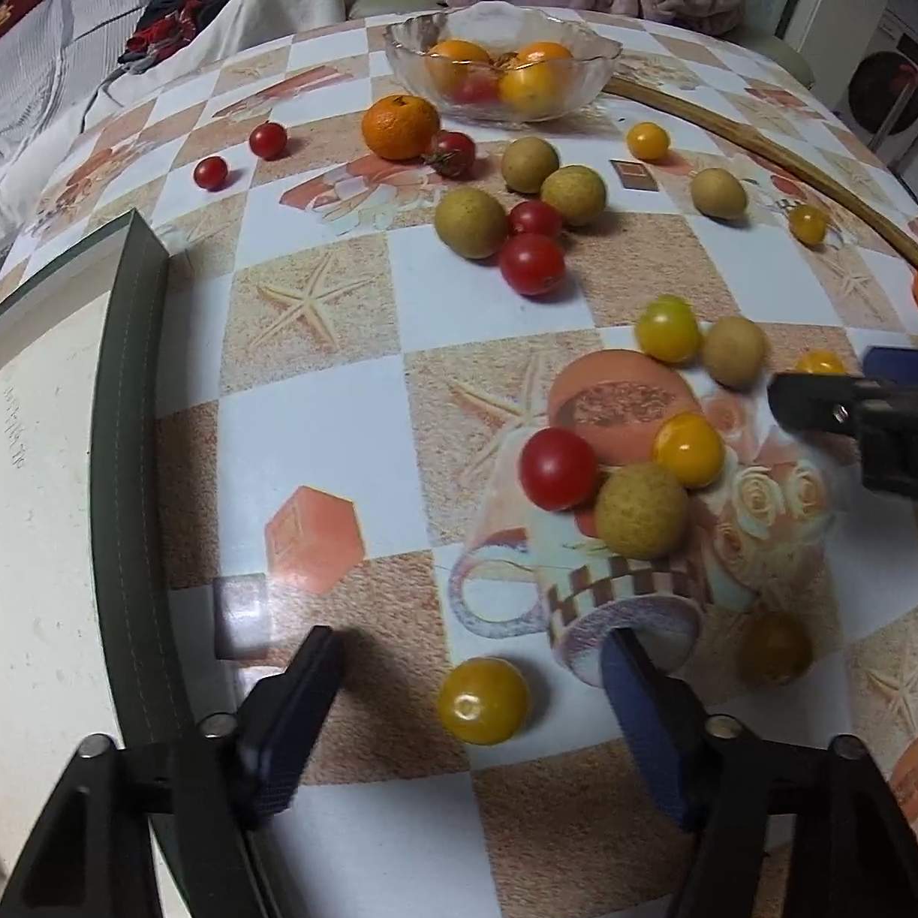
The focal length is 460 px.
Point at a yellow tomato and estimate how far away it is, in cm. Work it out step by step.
Pixel: (482, 700)
Edge pixels: (439, 718), (527, 685)
Size in pixels = sqrt((527 - 439)**2 + (718 - 685)**2) = 94 px
Actual size ~ 2.2 cm
Depth = focal length * actual size / size in pixels = 460 * 2.2 / 94 = 10.8 cm
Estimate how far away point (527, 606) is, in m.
0.12
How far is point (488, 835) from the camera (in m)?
0.11
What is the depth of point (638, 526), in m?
0.11
